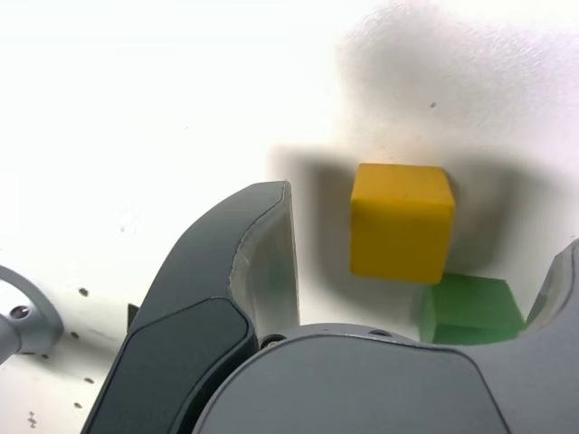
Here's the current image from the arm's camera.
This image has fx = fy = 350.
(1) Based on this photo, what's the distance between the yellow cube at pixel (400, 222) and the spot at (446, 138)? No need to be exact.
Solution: 5 cm
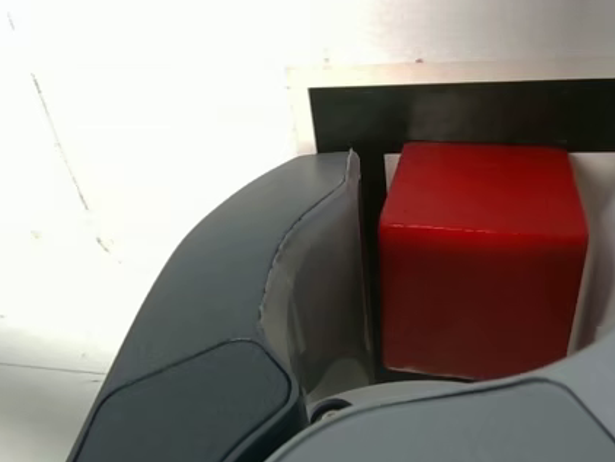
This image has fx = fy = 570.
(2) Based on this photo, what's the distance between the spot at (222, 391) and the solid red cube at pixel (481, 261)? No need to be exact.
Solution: 6 cm
